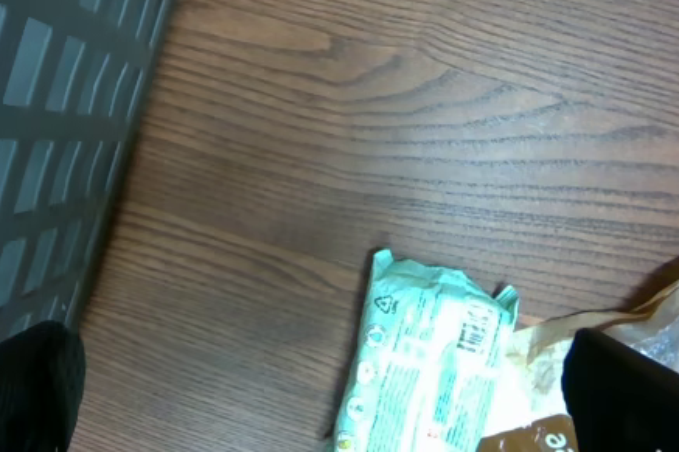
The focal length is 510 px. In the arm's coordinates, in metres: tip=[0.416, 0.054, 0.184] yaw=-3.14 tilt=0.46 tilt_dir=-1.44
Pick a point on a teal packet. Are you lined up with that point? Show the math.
Teal packet: pixel (435, 328)
Going straight down, the gripper lands at: (335, 234)
Gap right in the picture: about 0.053 m
Gap up in the picture: about -0.044 m
Picture right, in the arm's axes = (cos(yaw), sin(yaw)) = (cos(-3.14), sin(-3.14)) = (-1.000, -0.002)
Picture up, in the arm's axes = (-sin(yaw), cos(yaw)) = (0.002, -1.000)
Move = gap right * picture right + gap up * picture up = 0.053 * (-1.000, -0.002) + (-0.044) * (0.002, -1.000) = (-0.053, 0.044) m
Goal = tip + move = (0.416, 0.054) + (-0.053, 0.044) = (0.363, 0.098) m
Length of the move = sqrt((-0.053)^2 + 0.044^2) = 0.069 m
Lined up (within 0.02 m)? 0.069 >= 0.02, so no
